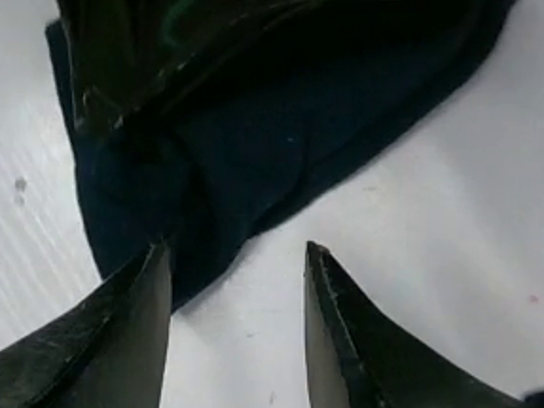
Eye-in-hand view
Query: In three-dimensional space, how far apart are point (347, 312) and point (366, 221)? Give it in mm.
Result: 119 millimeters
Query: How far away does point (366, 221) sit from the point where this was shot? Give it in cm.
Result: 22.4 centimeters
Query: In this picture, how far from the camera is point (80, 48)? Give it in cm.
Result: 20.2 centimeters
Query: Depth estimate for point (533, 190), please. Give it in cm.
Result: 21.6 centimeters
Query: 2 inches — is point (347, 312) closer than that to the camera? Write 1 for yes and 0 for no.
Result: 0
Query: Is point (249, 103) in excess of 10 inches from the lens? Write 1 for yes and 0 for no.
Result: 0
